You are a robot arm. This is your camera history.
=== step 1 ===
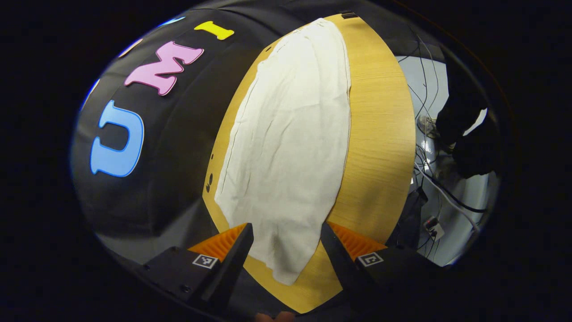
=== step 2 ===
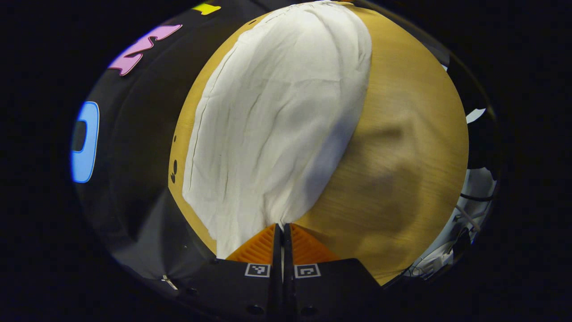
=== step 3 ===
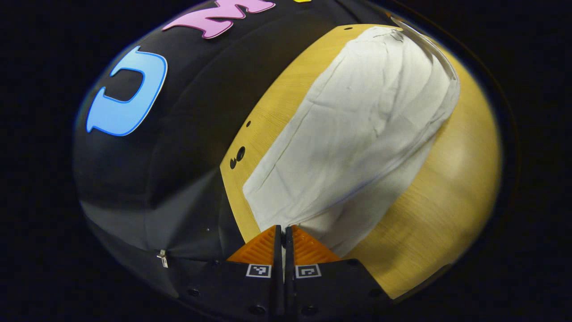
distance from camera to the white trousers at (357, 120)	175 mm
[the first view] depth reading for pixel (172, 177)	494 mm
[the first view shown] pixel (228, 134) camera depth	493 mm
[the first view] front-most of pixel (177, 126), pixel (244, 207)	pixel (244, 207)
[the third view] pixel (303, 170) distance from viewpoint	228 mm
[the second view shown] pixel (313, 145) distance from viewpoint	130 mm
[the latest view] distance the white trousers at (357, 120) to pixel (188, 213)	683 mm
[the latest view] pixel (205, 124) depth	409 mm
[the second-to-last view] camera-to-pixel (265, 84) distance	173 mm
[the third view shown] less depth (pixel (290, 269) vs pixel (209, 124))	pixel (290, 269)
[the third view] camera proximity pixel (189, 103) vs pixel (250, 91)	pixel (189, 103)
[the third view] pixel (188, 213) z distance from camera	482 mm
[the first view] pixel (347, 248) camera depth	85 mm
